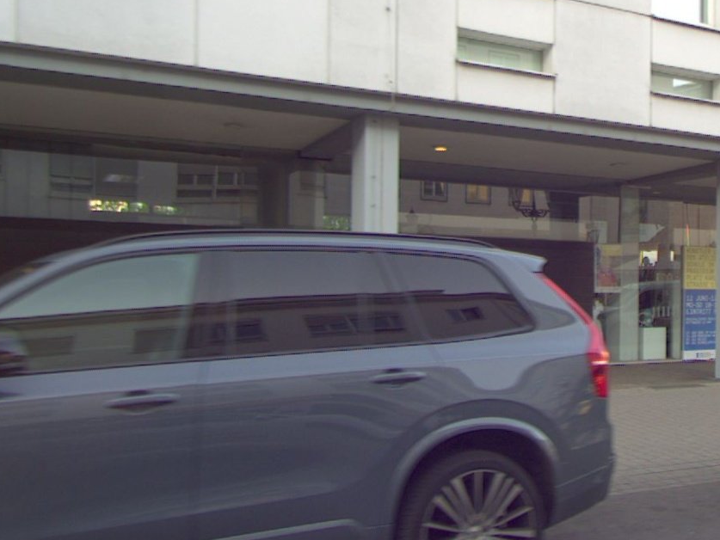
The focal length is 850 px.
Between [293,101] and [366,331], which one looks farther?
[293,101]

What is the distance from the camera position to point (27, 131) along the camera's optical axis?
12.4 meters

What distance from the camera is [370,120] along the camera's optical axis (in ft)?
35.2

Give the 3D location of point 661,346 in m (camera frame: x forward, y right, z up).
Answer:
(16.84, 6.23, -1.53)

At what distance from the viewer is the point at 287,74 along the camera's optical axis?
32.8 feet

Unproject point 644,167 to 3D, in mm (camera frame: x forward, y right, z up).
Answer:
(14653, 5109, 1787)

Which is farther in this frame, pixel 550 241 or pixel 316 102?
pixel 550 241

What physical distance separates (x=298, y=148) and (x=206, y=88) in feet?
10.5

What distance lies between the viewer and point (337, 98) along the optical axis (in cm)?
1032

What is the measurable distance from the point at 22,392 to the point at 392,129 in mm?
8772

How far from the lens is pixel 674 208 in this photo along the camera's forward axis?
22.2 m

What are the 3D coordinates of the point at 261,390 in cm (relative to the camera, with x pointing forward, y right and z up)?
(363, -39, -48)

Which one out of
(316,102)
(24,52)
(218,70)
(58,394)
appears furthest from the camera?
(316,102)

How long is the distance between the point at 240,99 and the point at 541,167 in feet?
20.9

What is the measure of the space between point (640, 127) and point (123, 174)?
389 inches

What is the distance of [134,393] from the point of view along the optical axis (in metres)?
3.45

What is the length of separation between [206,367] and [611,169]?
12726 millimetres

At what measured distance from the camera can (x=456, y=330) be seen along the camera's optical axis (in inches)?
156

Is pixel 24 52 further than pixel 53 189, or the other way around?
pixel 53 189

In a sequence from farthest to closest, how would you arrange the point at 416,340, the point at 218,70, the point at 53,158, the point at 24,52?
the point at 53,158, the point at 218,70, the point at 24,52, the point at 416,340

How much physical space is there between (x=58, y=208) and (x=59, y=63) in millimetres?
3796

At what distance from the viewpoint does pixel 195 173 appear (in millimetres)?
16603

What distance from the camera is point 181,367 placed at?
3.60m
